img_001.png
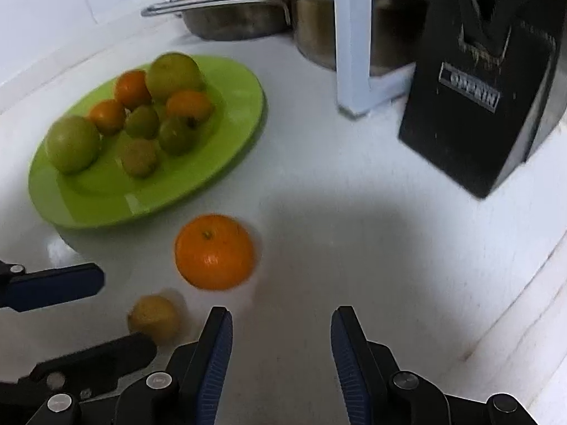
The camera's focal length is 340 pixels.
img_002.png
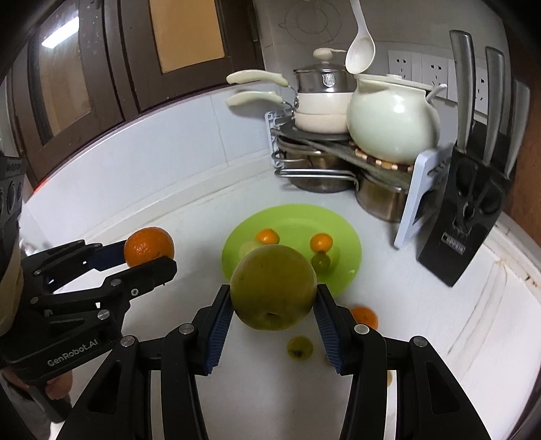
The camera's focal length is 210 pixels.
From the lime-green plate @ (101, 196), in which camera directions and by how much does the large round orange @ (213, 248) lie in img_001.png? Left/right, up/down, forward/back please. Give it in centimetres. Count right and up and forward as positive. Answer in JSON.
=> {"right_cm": 10.0, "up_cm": -3.2, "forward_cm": -6.6}
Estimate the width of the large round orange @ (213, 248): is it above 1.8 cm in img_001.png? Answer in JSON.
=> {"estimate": true}
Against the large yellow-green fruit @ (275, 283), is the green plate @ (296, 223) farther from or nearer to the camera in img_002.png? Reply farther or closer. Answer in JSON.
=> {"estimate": "farther"}
